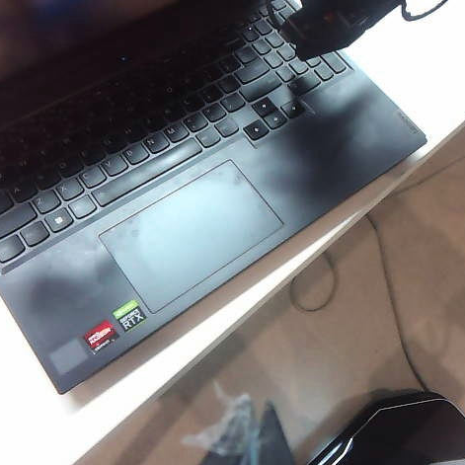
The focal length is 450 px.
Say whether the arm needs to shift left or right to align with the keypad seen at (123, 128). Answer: From what I can see, left.
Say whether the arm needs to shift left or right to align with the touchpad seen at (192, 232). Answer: From what I can see, left.
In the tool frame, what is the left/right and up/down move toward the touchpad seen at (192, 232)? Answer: Move 0.076 m left and 0.086 m down.
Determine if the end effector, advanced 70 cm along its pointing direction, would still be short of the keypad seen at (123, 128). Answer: No.
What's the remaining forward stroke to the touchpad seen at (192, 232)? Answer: 0.243 m.
